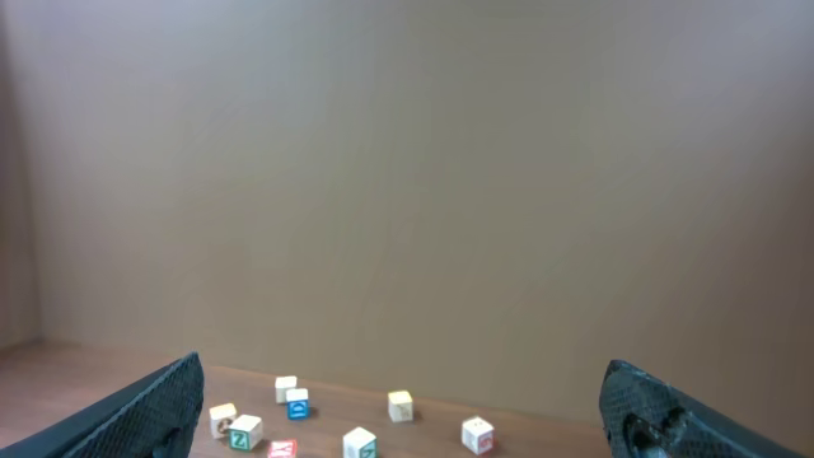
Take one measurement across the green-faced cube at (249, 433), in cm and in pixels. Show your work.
True size ≈ 4.1 cm
Edges: (229, 433), (262, 433)
Apparent size = 262 − 229 = 33 px
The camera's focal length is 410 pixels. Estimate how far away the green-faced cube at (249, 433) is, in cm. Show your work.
Distance from the camera = focal length × true size ÷ apparent size = 410 × 4.1 ÷ 33 = 50.9 cm
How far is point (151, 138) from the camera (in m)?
0.763
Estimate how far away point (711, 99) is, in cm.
51.3
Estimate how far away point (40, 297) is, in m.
0.900
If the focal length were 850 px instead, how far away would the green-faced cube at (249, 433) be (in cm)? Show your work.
Distance from the camera = focal length × true size ÷ apparent size = 850 × 4.1 ÷ 33 = 105.6 cm
